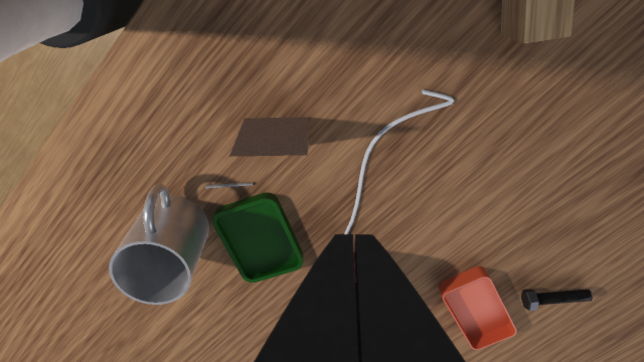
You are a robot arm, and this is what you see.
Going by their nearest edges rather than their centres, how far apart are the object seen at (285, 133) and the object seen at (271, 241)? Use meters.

around 0.058 meters

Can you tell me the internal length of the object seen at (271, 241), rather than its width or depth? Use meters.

around 0.099 meters

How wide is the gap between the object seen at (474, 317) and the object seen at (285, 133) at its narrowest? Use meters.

around 0.262 meters

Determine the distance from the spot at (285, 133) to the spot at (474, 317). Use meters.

around 0.385 meters

